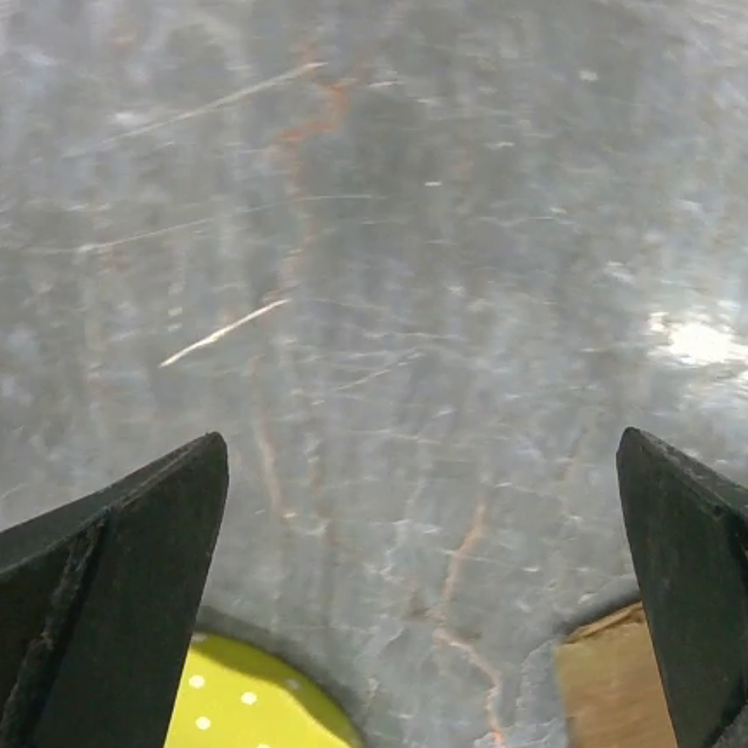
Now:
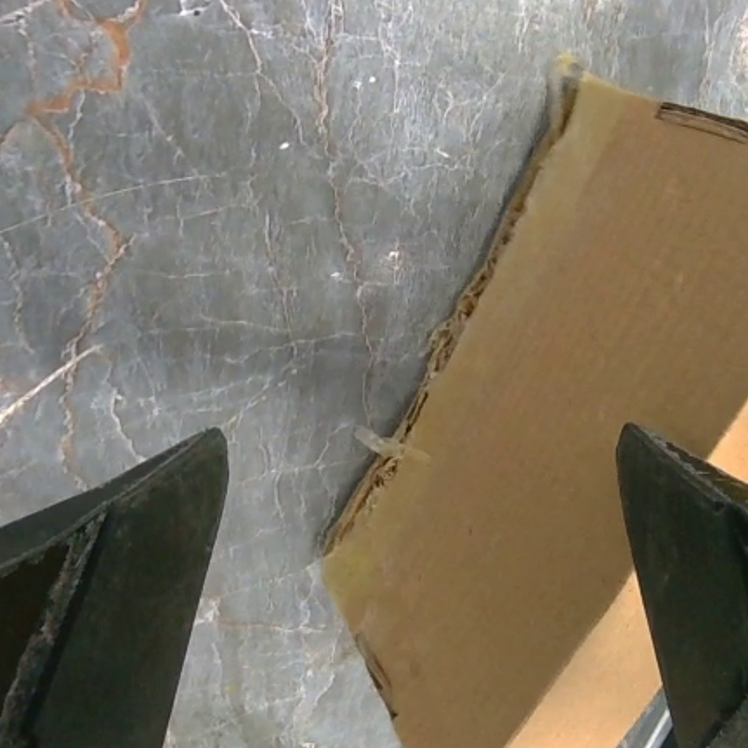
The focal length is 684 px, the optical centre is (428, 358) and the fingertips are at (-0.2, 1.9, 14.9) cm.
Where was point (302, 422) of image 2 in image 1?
[414, 398]
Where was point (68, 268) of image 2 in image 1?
[277, 243]
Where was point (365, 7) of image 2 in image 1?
[507, 90]
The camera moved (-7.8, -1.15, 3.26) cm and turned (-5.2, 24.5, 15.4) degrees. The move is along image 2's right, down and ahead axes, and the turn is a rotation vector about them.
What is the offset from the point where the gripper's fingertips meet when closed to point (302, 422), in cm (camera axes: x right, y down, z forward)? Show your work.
Match in image 1: (414, 398)
Lens distortion: small
Without the rotation = (414, 398) rotated by (5.2, -24.5, -15.4) degrees = (107, 382)
Parallax in x = 107 - 302 = -195 px
Pixels from centre = 107 - 428 = -321 px
Depth = (focal length * move right - pixels from centre * move ahead) / parallax = (684 * (-7.8) - (-321) * 3.26) / (-195) = (-5335.2 - (-1046.46)) / (-195) = -4288.74 / (-195) = 22.0 cm
Right of the camera = (x - centre x) * depth / focal length = (302 - 428) * 22.0 / 684 = -4.1 cm
Down from the camera = (y - centre y) * depth / focal length = (422 - 358) * 22.0 / 684 = 2.1 cm
Offset = (right, down, depth) - fingertips = (-4.1, 2.1, 22.0) - (-0.2, 1.9, 14.9) = (-3.9, 0.2, 7.1) cm
If I closed now, would that point be between the fingertips? no
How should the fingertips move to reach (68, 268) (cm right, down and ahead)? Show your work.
Match in image 1: (277, 243)
Lens distortion: small
Without the rotation = (277, 243) rotated by (5.2, -24.5, -15.4) degrees = (-135, 245)
Parallax in x = -135 - 68 = -203 px
Pixels from centre = -135 - 428 = -563 px
Depth = (focal length * move right - pixels from centre * move ahead) / parallax = (684 * (-7.8) - (-563) * 3.26) / (-203) = (-5335.2 - (-1835.38)) / (-203) = -3499.82 / (-203) = 17.2 cm
Right of the camera = (x - centre x) * depth / focal length = (68 - 428) * 17.2 / 684 = -9.1 cm
Down from the camera = (y - centre y) * depth / focal length = (268 - 358) * 17.2 / 684 = -2.3 cm
Offset = (right, down, depth) - fingertips = (-9.1, -2.3, 17.2) - (-0.2, 1.9, 14.9) = (-8.9, -4.2, 2.3) cm
If I closed now, would that point be between the fingertips? no
